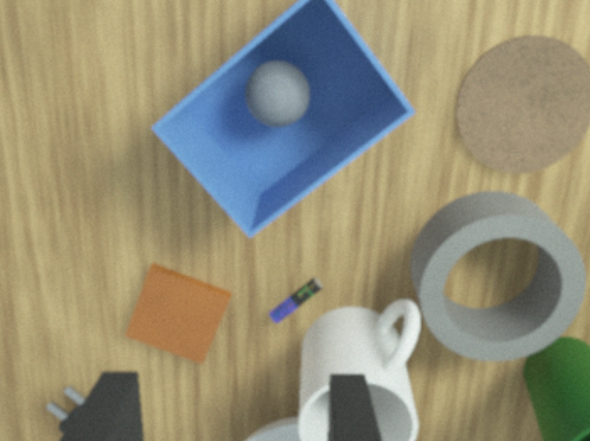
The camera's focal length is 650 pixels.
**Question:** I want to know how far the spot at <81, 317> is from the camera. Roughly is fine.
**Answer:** 49 cm.

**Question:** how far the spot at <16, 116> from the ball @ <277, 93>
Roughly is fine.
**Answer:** 18 cm.

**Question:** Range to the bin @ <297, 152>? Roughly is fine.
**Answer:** 43 cm.

